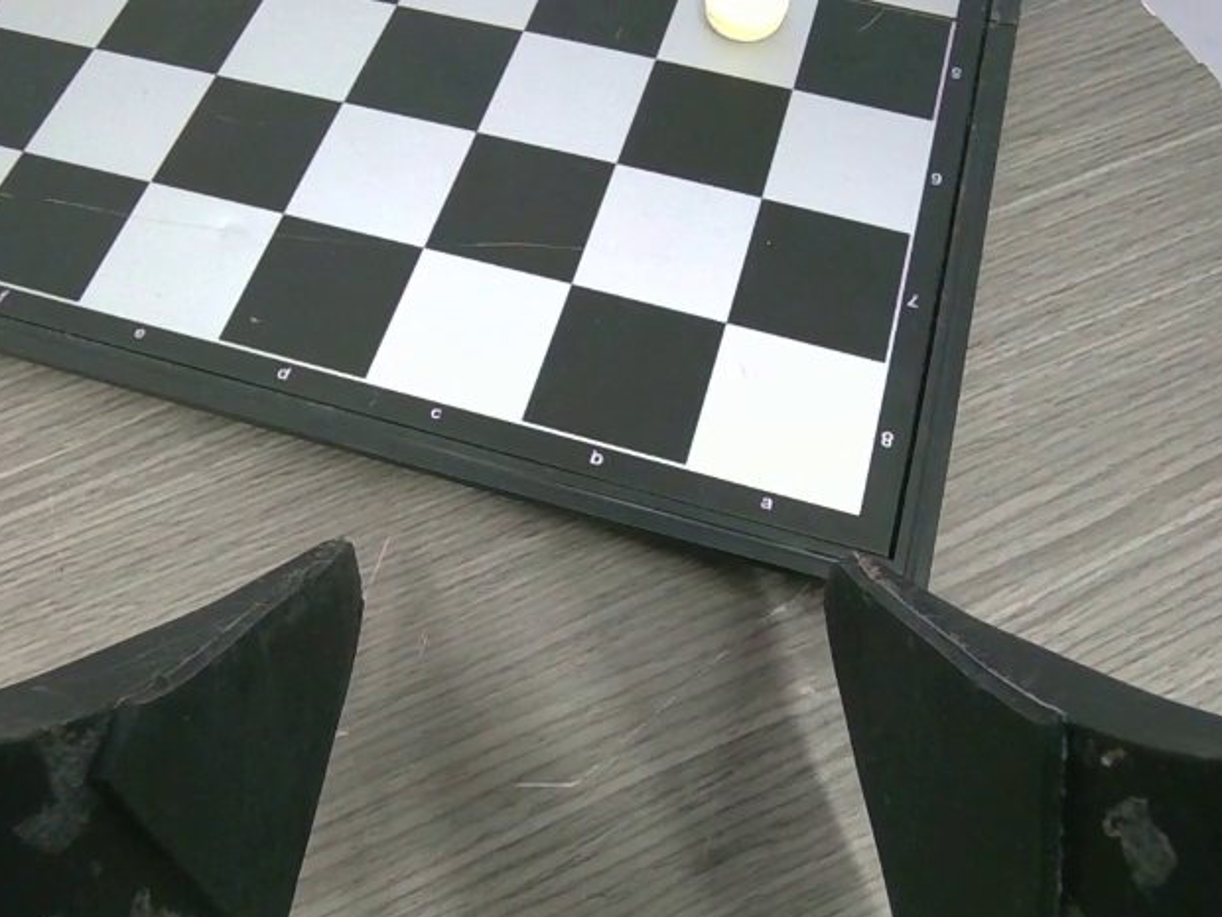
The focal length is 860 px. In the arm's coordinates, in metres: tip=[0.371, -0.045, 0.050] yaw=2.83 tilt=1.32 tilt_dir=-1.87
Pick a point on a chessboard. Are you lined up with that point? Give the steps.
Chessboard: at (418, 217)
Spot straight below the gripper: (600, 629)
Gap right in the picture ≈ -0.042 m
Gap up in the picture ≈ 0.092 m
Picture right, in the arm's axes = (cos(yaw), sin(yaw)) = (cos(2.83), sin(2.83)) = (-0.952, 0.307)
Picture up, in the arm's axes = (-sin(yaw), cos(yaw)) = (-0.307, -0.952)
Move = gap right * picture right + gap up * picture up = -0.042 * (-0.952, 0.307) + 0.092 * (-0.307, -0.952) = (0.012, -0.100) m
Target = tip + move = (0.371, -0.045) + (0.012, -0.100) = (0.383, -0.145) m
Length of the move = sqrt(0.012^2 + (-0.100)^2) = 0.101 m
Lined up (within 0.02 m)? 0.101 >= 0.02, so no
